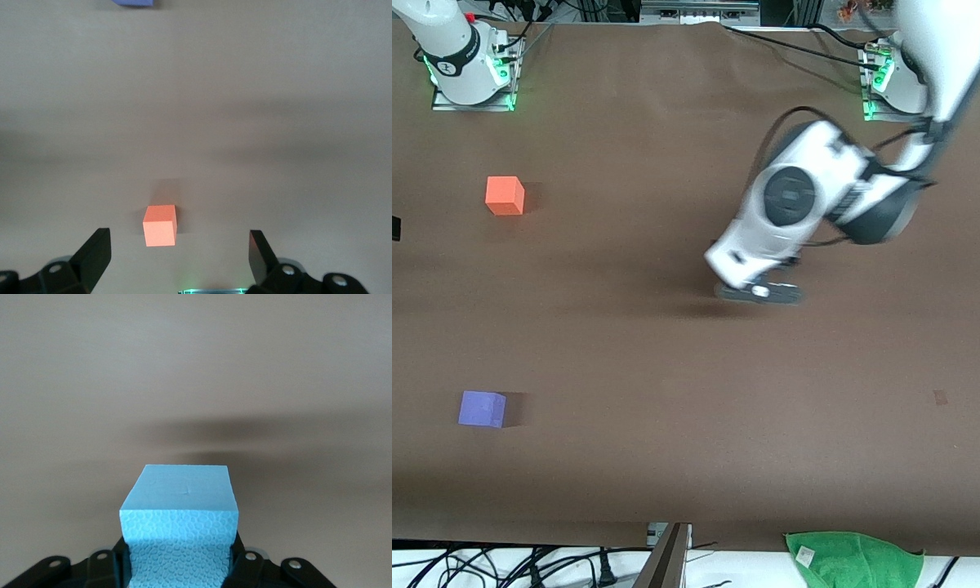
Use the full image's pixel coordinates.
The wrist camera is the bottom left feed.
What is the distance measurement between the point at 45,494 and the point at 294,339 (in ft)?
1.18

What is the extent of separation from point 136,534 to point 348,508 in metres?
0.32

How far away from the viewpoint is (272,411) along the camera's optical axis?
0.29m

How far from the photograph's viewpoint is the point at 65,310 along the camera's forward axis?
0.25m

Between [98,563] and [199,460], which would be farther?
[199,460]

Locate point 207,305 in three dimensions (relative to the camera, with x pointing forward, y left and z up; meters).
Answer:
(0.252, -0.010, 0.148)

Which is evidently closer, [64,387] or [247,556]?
[247,556]

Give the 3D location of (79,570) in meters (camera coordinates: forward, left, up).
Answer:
(0.110, 0.055, -0.059)

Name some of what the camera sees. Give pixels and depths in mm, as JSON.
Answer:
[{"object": "blue block", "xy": [178, 529], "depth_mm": 123}]

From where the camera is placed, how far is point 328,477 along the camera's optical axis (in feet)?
1.03

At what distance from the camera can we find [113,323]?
0.830ft

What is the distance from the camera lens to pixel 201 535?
12.4cm

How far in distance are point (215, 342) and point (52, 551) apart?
34.6cm

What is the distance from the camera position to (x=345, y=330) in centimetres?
26.3

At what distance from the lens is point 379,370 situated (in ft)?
0.91

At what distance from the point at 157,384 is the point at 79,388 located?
0.295 feet

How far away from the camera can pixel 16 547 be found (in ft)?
1.06

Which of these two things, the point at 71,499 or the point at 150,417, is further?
the point at 71,499
